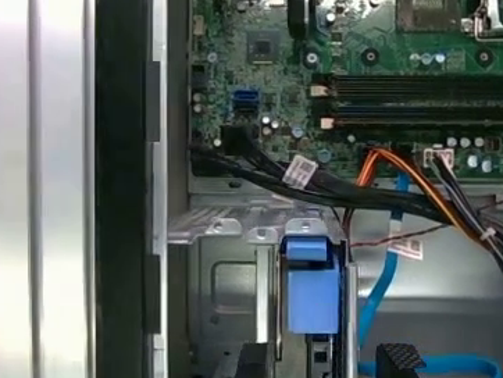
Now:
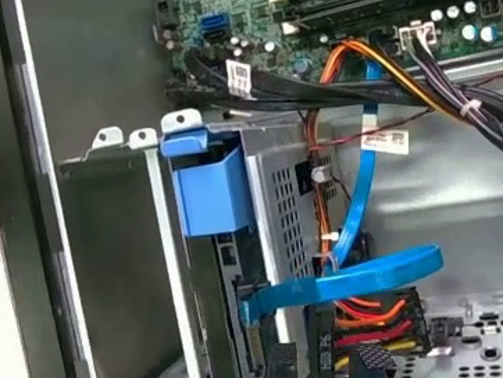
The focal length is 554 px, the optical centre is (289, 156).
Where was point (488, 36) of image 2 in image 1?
[487, 168]
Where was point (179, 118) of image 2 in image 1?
[305, 225]
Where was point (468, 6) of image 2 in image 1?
[478, 140]
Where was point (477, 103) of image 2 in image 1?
[492, 231]
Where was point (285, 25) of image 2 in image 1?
[324, 120]
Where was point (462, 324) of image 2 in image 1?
out of view
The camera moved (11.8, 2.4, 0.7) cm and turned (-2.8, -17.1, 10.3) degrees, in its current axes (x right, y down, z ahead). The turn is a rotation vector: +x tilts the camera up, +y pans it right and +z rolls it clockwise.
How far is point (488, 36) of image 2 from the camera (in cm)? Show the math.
Match in image 1: (487, 168)
Lens distortion: small
Without the rotation = (487, 168) rotated by (2.8, 17.1, -10.3) degrees = (699, 82)
Shift in x = 699 - 488 = 211 px
Pixels from centre = 699 - 289 = 410 px
Depth = (focal length * move right - pixels from centre * move ahead) / shift = (554 * 11.8 - 410 * 0.7) / 211 = (6537.2 - 287) / 211 = 6250.2 / 211 = 29.6 cm
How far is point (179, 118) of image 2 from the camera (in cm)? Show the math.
Match in image 1: (305, 225)
Lens distortion: small
Without the rotation = (305, 225) rotated by (2.8, 17.1, -10.3) degrees = (486, 181)
Shift in x = 486 - 179 = 307 px
Pixels from centre = 486 - 289 = 197 px
Depth = (focal length * move right - pixels from centre * move ahead) / shift = (554 * 11.8 - 197 * 0.7) / 307 = (6537.2 - 137.9) / 307 = 6399.3 / 307 = 20.8 cm
